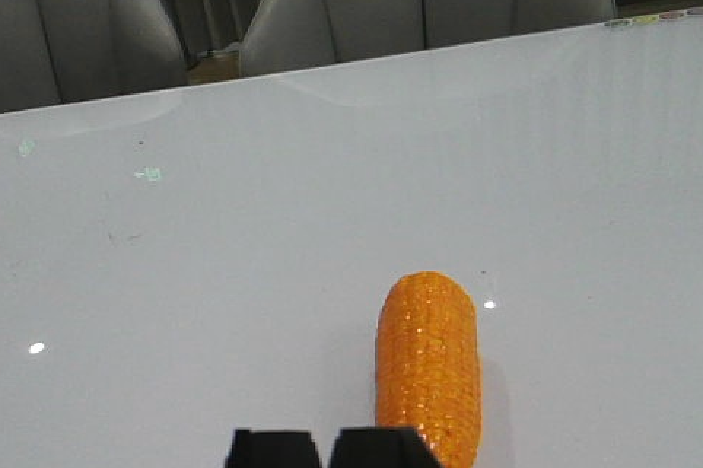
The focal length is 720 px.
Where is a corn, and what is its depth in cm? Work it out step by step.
Location: (428, 372)
Opposite edges: (377, 378), (479, 378)
Size in pixels = 479 - 377 = 102 px
True size ≈ 4.5 cm
Distance = focal length · true size / size in pixels = 720 · 4.5 / 102 = 31.8 cm
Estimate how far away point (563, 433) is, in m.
0.321
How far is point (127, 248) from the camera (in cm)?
54.8
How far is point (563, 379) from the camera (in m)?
0.348
